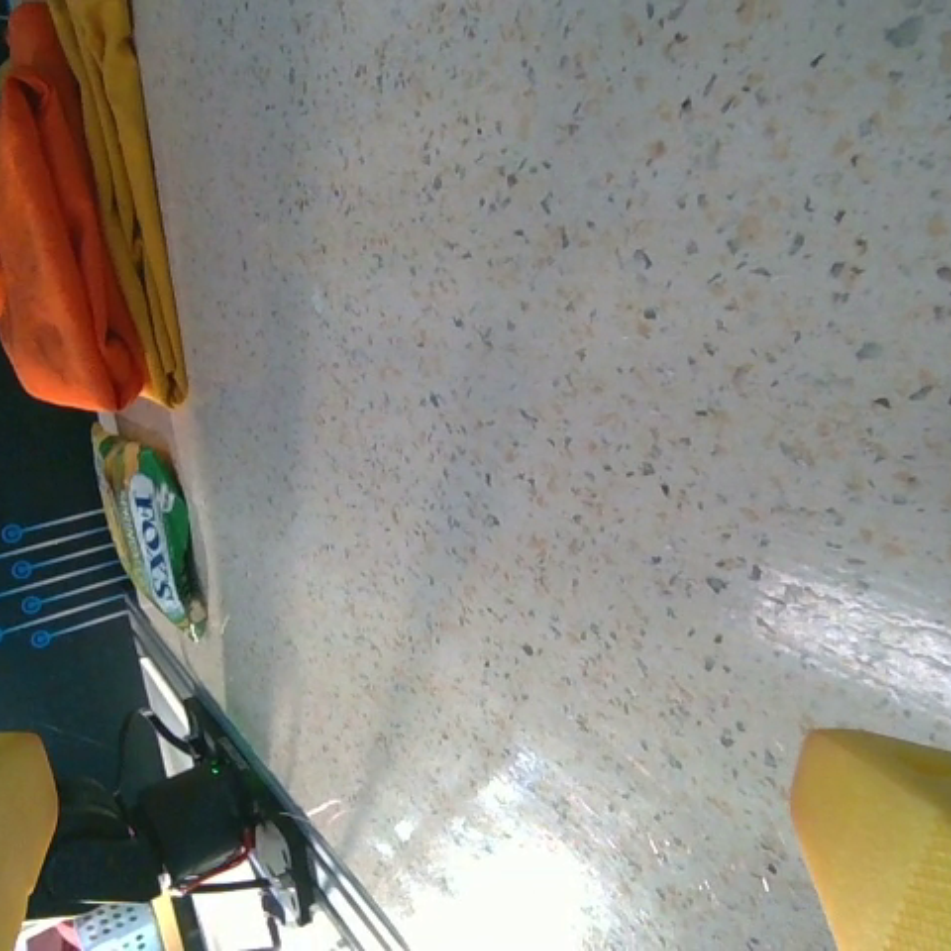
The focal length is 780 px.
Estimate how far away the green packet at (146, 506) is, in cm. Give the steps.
Physical size ≈ 13.1 cm
Endpoints: (130, 438), (174, 625)
Apparent size = sqrt((174 - 130)^2 + (625 - 438)^2) = 192 px
Depth = focal length * physical size / apparent size = 780 * 13.1 / 192 = 53.2 cm
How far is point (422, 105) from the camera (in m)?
0.19
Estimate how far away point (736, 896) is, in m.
0.17
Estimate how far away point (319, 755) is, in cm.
38.5
